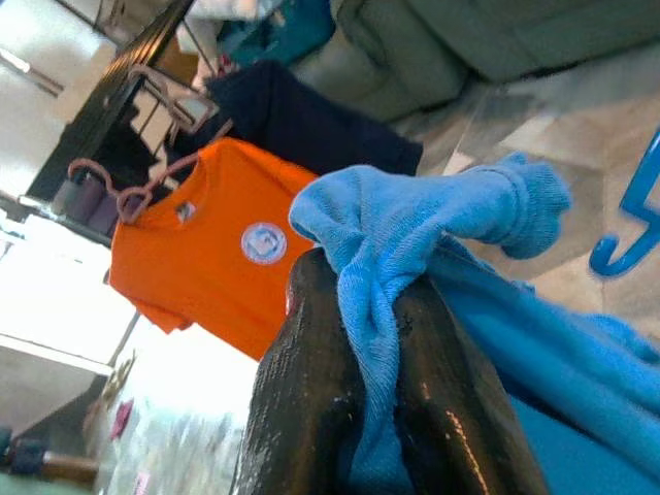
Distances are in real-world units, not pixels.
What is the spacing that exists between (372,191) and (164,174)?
564 millimetres

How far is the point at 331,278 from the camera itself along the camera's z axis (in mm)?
73

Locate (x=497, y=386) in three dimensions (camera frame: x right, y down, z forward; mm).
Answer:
(24, 21, 60)

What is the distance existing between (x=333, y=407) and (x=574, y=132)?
41.97 inches

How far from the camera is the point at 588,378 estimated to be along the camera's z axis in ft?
0.298

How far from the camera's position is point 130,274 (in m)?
0.693

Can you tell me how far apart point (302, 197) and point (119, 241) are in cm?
65.0

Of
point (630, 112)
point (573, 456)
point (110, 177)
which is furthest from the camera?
point (630, 112)

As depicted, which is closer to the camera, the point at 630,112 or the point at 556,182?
the point at 556,182

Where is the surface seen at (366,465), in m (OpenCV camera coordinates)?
(0.005, 0.033, 0.061)

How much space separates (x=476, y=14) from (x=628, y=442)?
3.465ft

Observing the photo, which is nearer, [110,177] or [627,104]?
[110,177]

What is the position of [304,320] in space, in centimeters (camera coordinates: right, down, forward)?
(-0.4, 1.2, 6.5)

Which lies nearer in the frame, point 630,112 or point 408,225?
point 408,225

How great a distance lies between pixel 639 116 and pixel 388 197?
1009 mm

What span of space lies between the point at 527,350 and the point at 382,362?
5.2cm

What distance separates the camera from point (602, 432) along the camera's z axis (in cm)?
8.6

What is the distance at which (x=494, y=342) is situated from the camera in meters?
0.094

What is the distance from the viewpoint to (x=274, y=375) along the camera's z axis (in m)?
0.061

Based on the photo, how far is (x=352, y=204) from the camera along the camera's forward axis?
0.090 metres

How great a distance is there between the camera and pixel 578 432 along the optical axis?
0.287 feet

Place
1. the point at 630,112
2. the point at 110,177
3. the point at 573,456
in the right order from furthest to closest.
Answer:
the point at 630,112 → the point at 110,177 → the point at 573,456

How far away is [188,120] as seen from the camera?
0.687m
